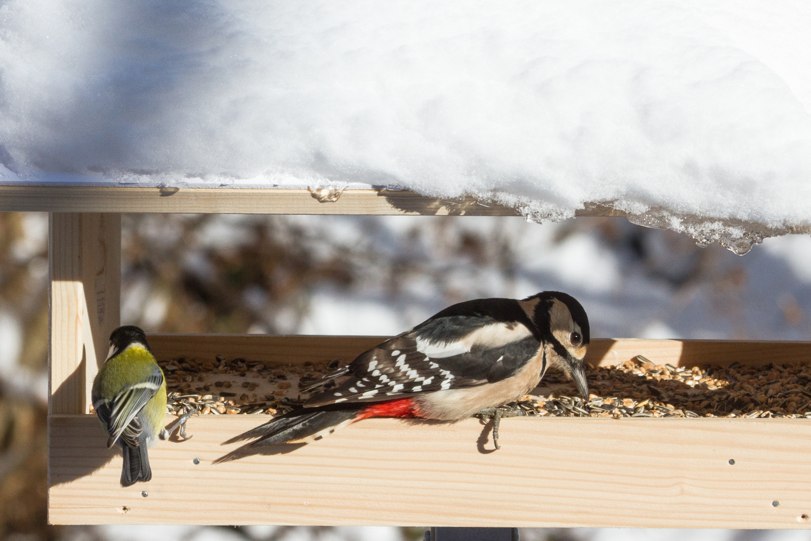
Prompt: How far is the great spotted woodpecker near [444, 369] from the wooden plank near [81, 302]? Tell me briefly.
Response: 21.2 cm

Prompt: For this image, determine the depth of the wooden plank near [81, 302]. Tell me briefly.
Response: Looks like 64.2 cm.

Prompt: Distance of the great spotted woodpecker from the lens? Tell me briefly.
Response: Somewhere near 63.2 cm.

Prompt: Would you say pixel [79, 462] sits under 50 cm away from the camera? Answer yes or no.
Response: No.

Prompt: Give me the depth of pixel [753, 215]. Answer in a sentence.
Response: I'd estimate 57.0 cm.

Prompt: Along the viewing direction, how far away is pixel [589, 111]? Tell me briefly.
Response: 58.4 cm or so.

